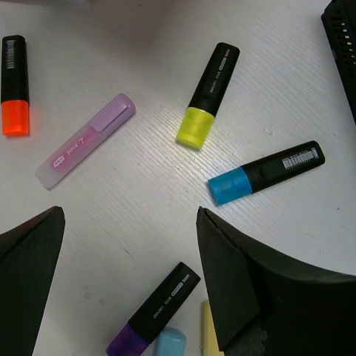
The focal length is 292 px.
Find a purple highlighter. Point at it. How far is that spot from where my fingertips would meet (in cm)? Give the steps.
Where the fingertips would meet: at (129, 214), depth: about 14.9 cm
Purple highlighter: at (153, 311), depth: about 25.5 cm
Ahead = object depth - fingertip depth = 25.5 - 14.9 = 10.6 cm
Right of the fingertips: about 1.6 cm
Down from the fingertips: about 9.7 cm
Total distance = sqrt(ahead^2 + right^2 + down^2) = sqrt(10.6^2 + 1.6^2 + 9.7^2) = 14.5 cm
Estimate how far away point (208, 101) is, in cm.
27.0
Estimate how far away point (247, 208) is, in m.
0.27
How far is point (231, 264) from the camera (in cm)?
9.4
